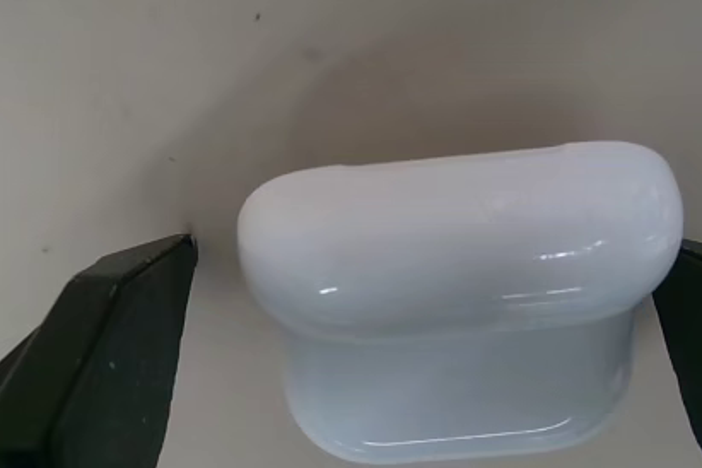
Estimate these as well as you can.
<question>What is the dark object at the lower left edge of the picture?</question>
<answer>It is a black gripper finger.</answer>
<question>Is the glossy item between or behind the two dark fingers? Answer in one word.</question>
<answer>Between</answer>
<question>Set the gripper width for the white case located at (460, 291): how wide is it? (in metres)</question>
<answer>0.044 meters or so.</answer>
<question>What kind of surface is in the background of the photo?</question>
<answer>A plain, light greyish-beige surface</answer>
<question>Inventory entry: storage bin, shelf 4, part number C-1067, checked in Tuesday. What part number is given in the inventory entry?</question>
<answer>C-1067</answer>
